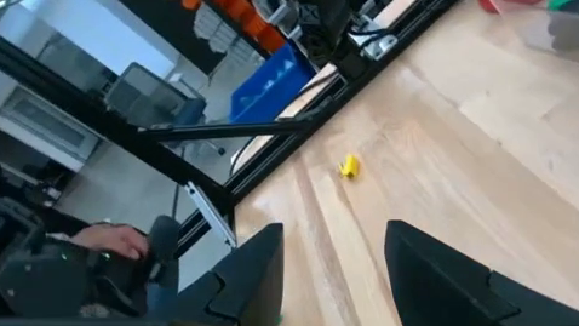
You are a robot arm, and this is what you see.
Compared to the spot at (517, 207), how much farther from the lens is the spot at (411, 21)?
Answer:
About 303mm further away.
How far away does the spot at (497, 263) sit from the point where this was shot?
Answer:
That's 356mm.
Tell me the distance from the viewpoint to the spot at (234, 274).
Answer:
Approximately 72mm.
